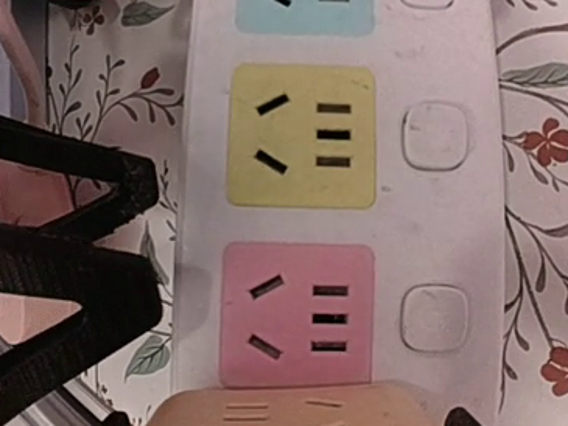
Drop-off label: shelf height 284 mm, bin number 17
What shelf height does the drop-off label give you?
The label gives a shelf height of 284 mm.
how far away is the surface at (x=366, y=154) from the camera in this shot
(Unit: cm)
11.8 centimeters.
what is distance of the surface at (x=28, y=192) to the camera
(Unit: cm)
19.6 centimeters.
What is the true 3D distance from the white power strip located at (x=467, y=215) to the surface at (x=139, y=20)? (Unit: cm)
17.8 centimeters.
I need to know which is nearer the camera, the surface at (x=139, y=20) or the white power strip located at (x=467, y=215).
The white power strip located at (x=467, y=215).
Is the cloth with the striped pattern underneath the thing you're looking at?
The surface underneath has a floral pattern with leaves and flowers, not stripes.
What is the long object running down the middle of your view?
It is a white power strip with coloured socket panels.
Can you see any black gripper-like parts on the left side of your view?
Yes, black parts reach in from the left side.
